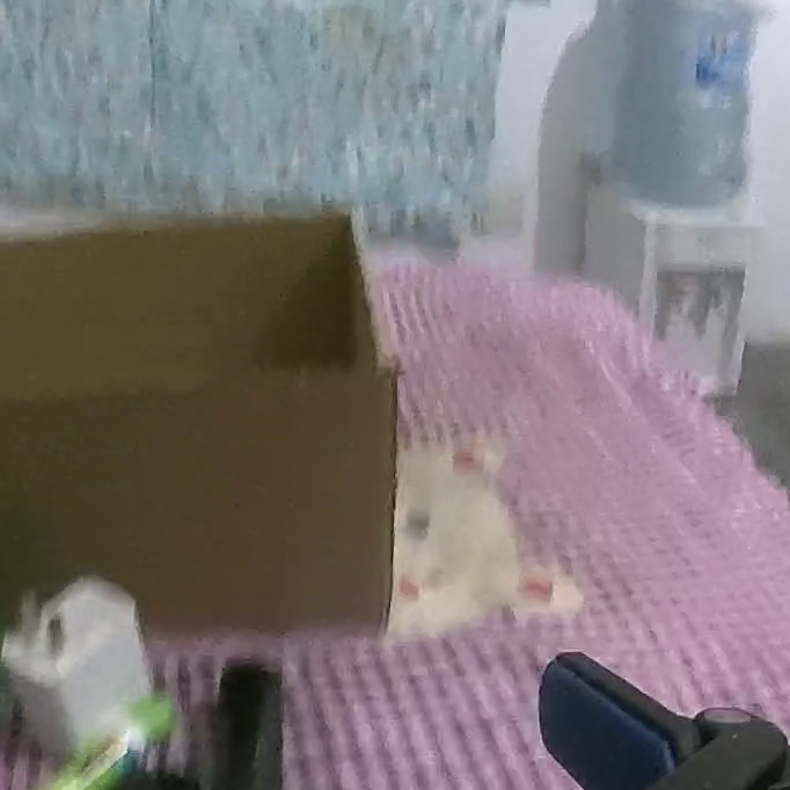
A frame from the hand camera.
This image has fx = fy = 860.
Input: How wide should I open the fingers to get around the white charger block near <79, 666>?
Output: 2in
Input: The pink checked cloth near <421, 781> is how far from the white charger block near <79, 666>?
Output: 5in
